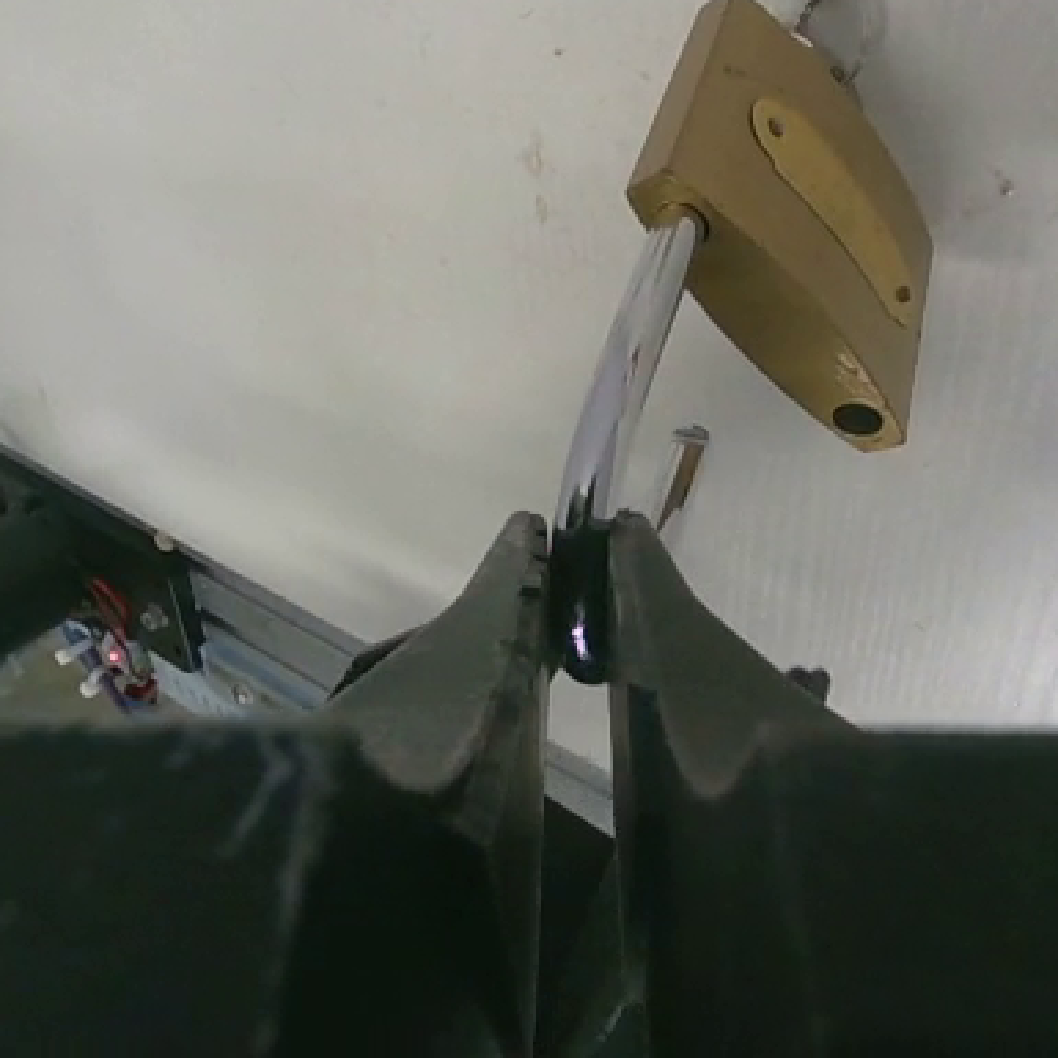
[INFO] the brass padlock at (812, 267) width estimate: 7 centimetres.
